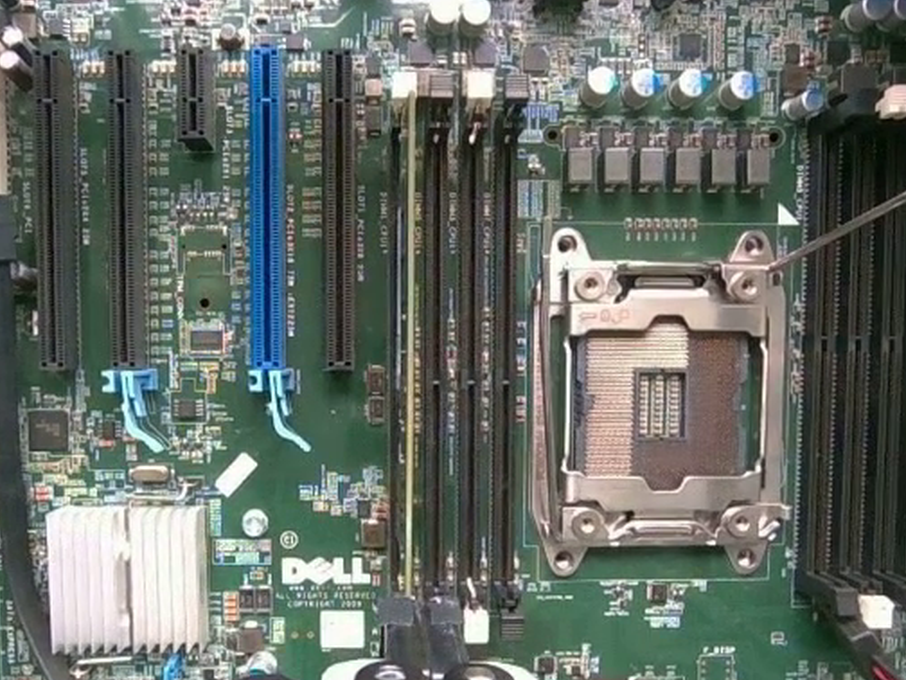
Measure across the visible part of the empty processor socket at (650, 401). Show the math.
Physical size ≈ 7.8 cm
Endpoints: (532, 401), (784, 401)
Apparent size = 784 - 532 = 252 px
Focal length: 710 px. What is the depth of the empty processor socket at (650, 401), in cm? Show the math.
Depth = focal length × physical size / apparent size = 710 × 7.8 / 252 = 22.0 cm
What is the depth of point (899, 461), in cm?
21.7
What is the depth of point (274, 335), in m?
0.21
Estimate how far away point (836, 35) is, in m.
0.21
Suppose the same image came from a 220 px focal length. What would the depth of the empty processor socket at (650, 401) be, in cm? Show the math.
Depth = focal length × physical size / apparent size = 220 × 7.8 / 252 = 6.8 cm
